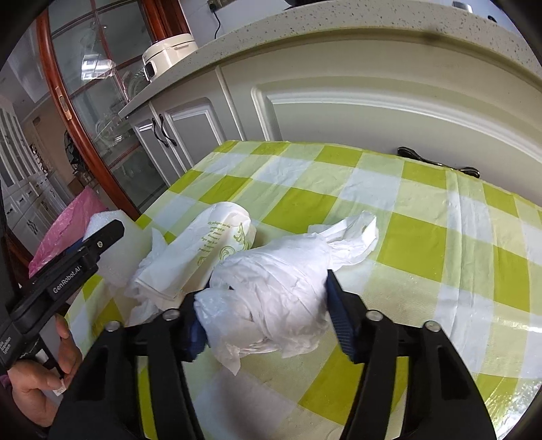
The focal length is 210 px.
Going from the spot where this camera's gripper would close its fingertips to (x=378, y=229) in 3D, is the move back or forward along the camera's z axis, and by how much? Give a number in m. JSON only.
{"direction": "forward", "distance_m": 0.033}

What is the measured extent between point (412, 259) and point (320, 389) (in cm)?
11.4

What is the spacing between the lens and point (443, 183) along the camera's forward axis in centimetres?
17.2

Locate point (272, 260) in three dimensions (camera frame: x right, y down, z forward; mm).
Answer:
(0, 18, 104)

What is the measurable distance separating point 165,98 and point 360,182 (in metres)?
0.568

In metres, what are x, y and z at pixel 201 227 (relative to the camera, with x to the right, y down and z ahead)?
(-0.053, 0.003, 0.149)

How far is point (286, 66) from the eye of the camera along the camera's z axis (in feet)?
0.795

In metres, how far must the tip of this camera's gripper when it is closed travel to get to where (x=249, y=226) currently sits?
0.057

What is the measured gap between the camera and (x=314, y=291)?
0.326 feet

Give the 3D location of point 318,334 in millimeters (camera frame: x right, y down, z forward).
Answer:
(25, 60, 100)

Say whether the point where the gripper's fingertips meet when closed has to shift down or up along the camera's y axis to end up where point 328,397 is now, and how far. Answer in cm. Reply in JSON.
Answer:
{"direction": "down", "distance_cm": 6.7}

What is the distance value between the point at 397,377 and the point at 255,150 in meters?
0.336

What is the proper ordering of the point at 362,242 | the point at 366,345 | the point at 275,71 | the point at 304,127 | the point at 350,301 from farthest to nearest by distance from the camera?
the point at 304,127 → the point at 275,71 → the point at 362,242 → the point at 350,301 → the point at 366,345

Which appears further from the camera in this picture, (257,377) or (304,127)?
(304,127)

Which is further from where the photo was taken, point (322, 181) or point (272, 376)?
point (322, 181)

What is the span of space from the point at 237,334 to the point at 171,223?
0.689 ft

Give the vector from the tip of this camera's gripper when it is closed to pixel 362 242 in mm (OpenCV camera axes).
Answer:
(62, -24, 7)

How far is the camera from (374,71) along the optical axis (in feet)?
0.596

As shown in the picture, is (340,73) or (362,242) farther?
(340,73)

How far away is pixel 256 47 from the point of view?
9.08 inches

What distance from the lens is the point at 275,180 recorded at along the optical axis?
249 mm

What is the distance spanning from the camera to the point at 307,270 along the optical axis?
0.105 metres

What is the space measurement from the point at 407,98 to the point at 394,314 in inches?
9.49

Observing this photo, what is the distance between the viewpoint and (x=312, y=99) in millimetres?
269

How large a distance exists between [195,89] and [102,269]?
1.366 feet

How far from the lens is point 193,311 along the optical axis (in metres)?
0.083

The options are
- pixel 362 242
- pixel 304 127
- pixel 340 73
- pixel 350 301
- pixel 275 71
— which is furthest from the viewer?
pixel 304 127
